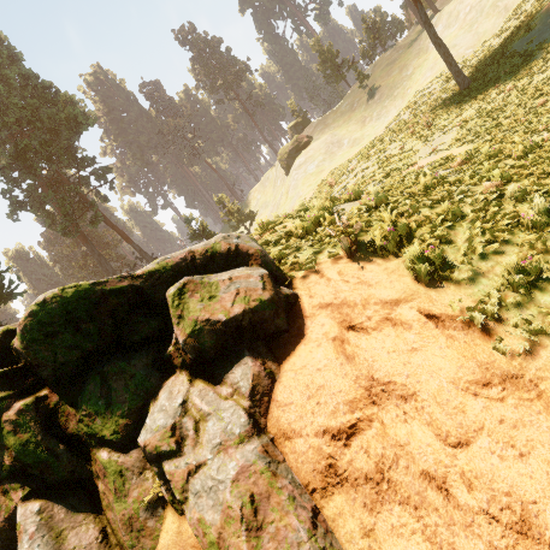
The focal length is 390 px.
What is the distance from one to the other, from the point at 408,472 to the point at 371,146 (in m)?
24.0

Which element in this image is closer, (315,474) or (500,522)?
(500,522)

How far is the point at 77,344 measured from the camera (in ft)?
20.1

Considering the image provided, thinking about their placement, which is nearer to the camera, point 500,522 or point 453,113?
point 500,522

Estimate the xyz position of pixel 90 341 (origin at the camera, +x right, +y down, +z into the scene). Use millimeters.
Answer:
(-2737, 1000, 6169)

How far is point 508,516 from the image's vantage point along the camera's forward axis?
3.66 m

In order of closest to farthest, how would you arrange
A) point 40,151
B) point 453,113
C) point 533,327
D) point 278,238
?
1. point 533,327
2. point 278,238
3. point 453,113
4. point 40,151

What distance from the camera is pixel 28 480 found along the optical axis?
620 centimetres

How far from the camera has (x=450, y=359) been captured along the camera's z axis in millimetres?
4909

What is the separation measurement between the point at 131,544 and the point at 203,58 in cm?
8202

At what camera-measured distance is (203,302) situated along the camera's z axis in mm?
5834

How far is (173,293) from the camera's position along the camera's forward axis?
237 inches

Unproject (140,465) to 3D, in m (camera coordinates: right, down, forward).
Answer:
(-1.88, 2.71, 5.73)

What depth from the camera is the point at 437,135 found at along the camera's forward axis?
19.0 m

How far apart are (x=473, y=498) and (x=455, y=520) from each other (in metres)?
0.29

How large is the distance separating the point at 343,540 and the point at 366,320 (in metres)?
2.81

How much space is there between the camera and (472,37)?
105ft

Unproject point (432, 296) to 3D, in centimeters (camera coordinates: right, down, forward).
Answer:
(248, 34, 577)

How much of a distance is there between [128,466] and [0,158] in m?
51.2

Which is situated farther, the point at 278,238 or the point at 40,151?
the point at 40,151

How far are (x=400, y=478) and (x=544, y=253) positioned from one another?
4.19m

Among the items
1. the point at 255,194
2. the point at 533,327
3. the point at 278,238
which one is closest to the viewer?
the point at 533,327

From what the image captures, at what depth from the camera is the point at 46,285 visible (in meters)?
82.4
